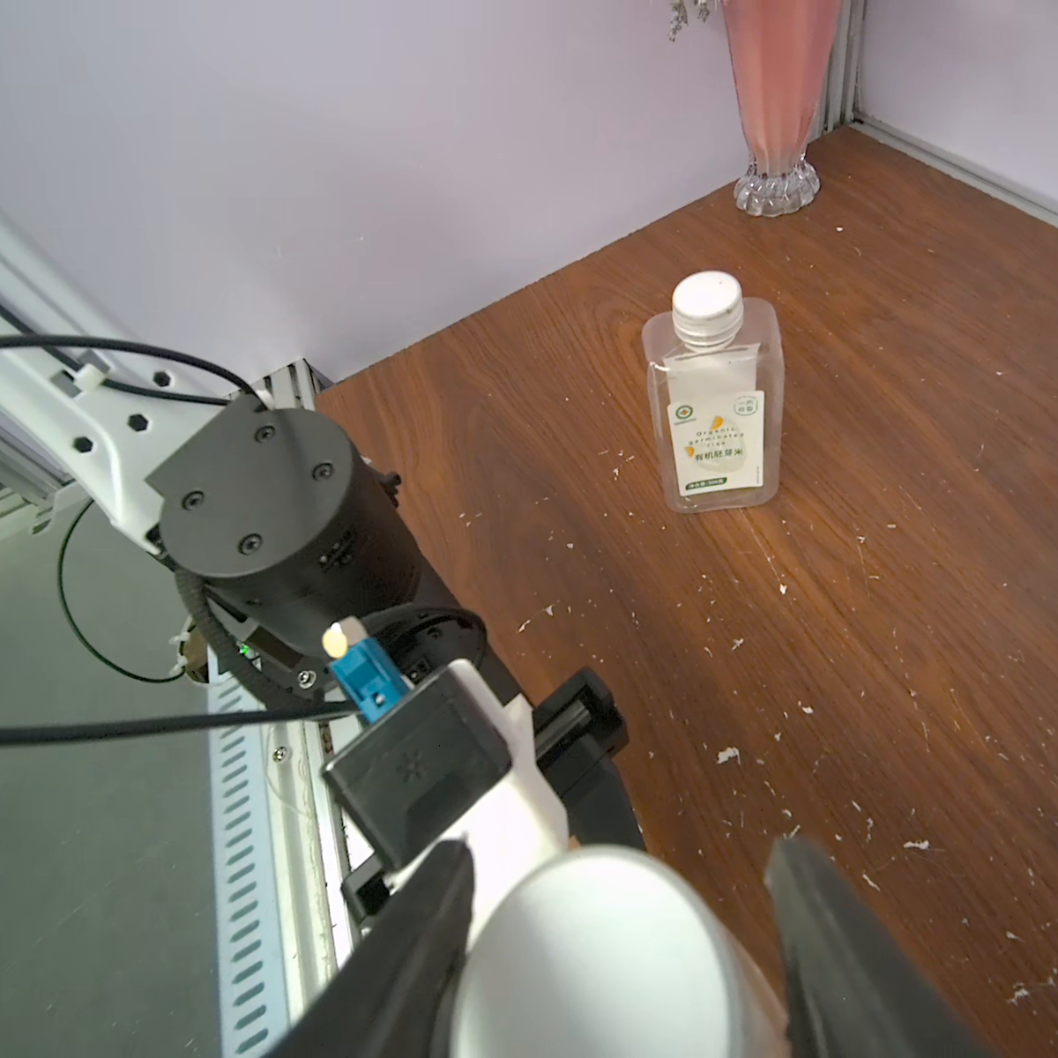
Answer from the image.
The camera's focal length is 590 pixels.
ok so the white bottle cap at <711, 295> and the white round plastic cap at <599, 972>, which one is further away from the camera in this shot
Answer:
the white bottle cap
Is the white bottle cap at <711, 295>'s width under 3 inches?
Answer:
yes
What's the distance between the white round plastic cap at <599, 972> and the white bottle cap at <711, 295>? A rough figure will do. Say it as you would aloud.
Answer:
thirteen inches
